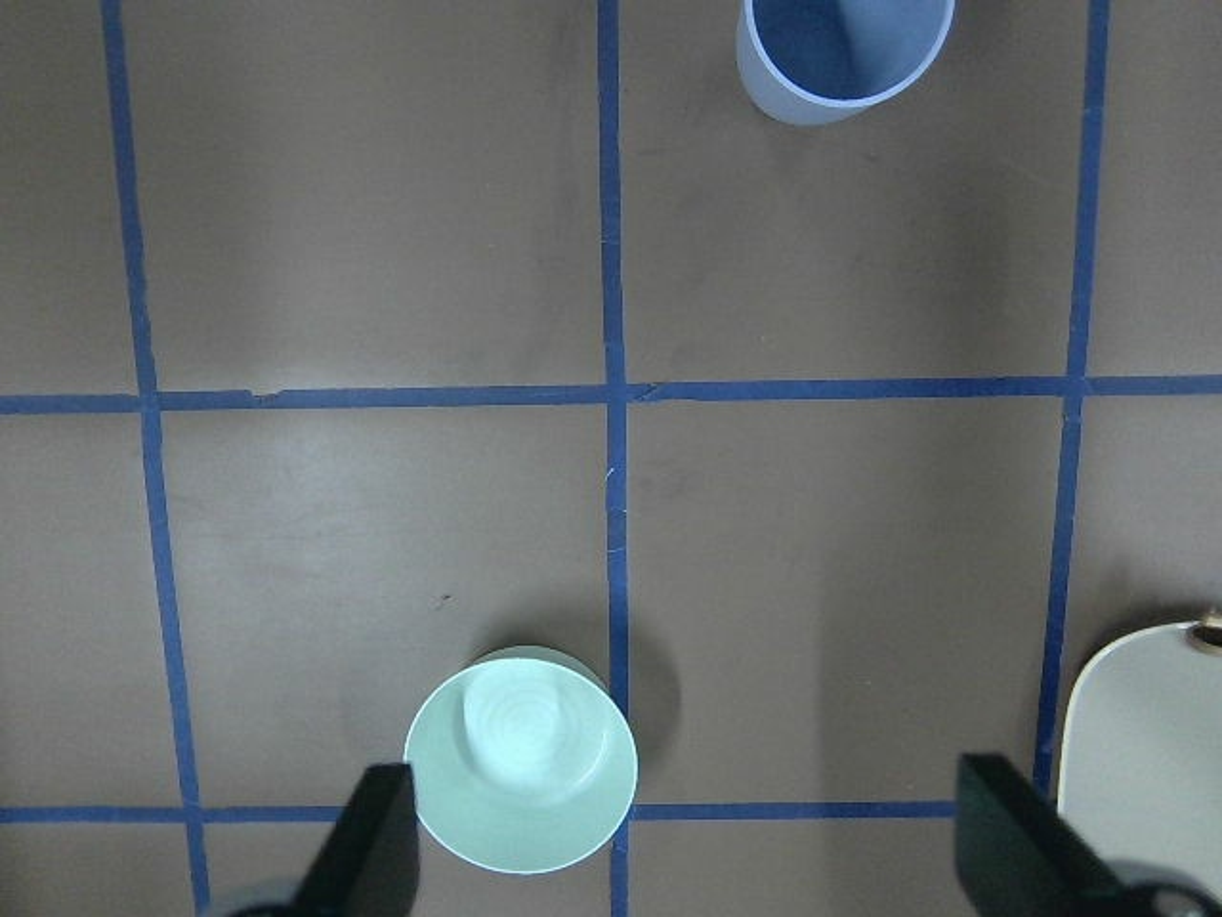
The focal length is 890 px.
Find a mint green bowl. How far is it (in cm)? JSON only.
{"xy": [520, 749], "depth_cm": 49.5}
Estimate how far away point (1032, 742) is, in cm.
49.2
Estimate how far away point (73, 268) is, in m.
0.45
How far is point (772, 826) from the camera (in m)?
0.50
